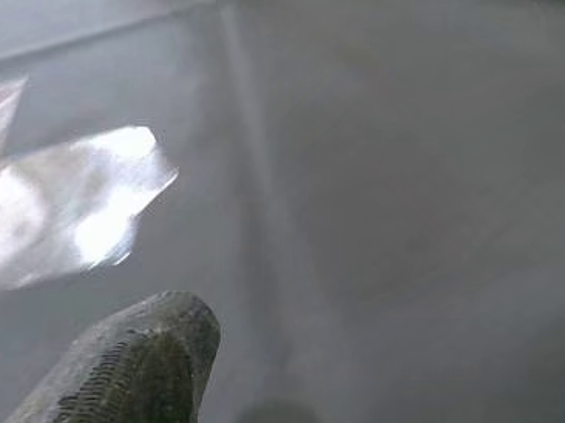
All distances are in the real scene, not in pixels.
[request] What's the spatial distance between the spot at pixel x=224, y=115 and the spot at pixel x=30, y=42? A rough figure will do.
[reply] The straight-line distance between the spot at pixel x=224, y=115 and the spot at pixel x=30, y=42 is 4 inches.
[request] From this vantage point, how far off is the spot at pixel x=470, y=79? A rough figure will do.
[reply] The range from the camera to the spot at pixel x=470, y=79 is 7 inches.
[request] Estimate how far from the lens the spot at pixel x=30, y=42 is. A rough figure will do.
[reply] Relative to the camera, the spot at pixel x=30, y=42 sits at a depth of 11 inches.
[request] Which is farther away in this picture, the spot at pixel x=88, y=352 or the spot at pixel x=224, y=115?
[reply] Of the spot at pixel x=88, y=352 and the spot at pixel x=224, y=115, the one with the larger depth is the spot at pixel x=224, y=115.
[request] For my depth test, please say which of the spot at pixel x=33, y=62 and the spot at pixel x=169, y=192 is the farther object.
[reply] Of the pair the spot at pixel x=33, y=62 and the spot at pixel x=169, y=192, the one farther out is the spot at pixel x=33, y=62.
